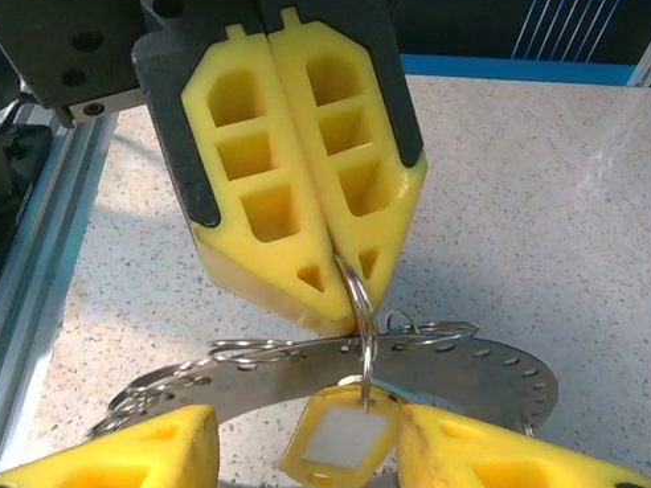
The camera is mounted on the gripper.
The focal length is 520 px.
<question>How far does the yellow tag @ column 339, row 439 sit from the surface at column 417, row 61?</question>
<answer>About 630mm</answer>
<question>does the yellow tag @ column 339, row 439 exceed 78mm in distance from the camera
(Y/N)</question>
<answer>Y</answer>
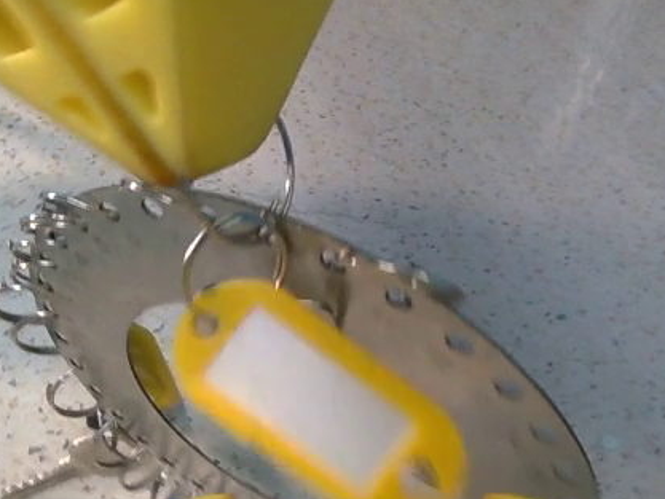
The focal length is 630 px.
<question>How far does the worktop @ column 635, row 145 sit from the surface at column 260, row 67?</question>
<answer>About 379mm</answer>
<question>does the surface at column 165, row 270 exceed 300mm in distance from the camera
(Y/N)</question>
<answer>N</answer>
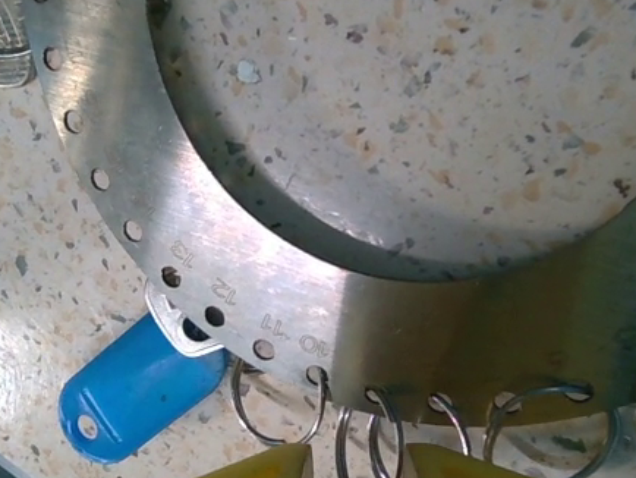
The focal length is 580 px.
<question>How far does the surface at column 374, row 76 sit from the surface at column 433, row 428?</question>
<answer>About 64mm</answer>
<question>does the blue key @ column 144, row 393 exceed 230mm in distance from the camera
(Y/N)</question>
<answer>N</answer>
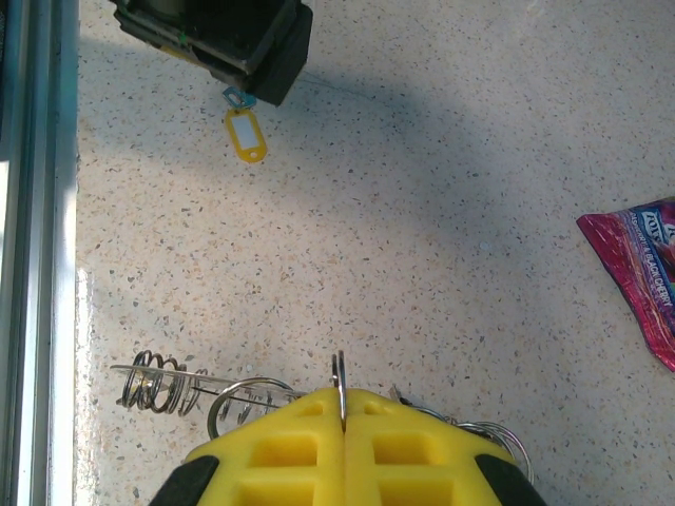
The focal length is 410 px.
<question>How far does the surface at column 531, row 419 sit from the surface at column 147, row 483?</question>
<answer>About 235mm</answer>
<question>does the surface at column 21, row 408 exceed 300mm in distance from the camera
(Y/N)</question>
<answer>N</answer>
